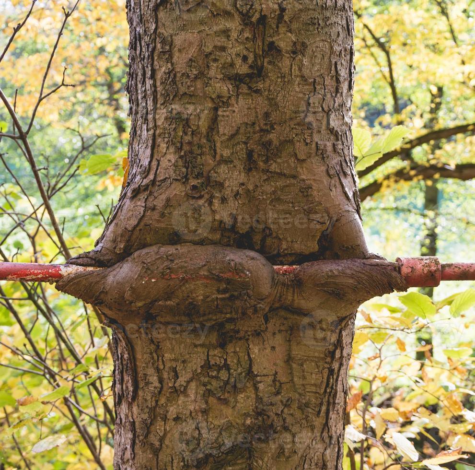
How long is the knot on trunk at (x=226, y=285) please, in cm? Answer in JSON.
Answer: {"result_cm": 59}
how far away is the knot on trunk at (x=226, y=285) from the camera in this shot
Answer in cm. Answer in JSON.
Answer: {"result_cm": 114}
